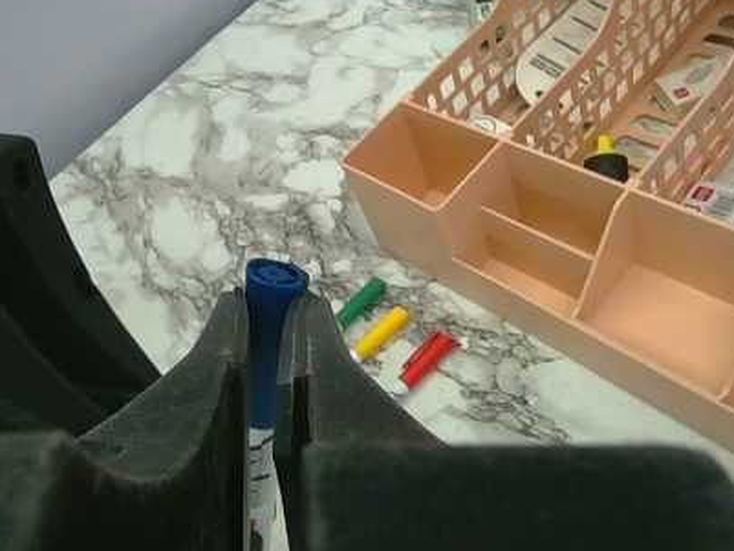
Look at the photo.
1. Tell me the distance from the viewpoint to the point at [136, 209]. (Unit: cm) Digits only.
62.7
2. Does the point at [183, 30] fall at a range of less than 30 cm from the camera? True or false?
false
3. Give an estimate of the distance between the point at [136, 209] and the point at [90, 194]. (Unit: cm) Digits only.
6.7
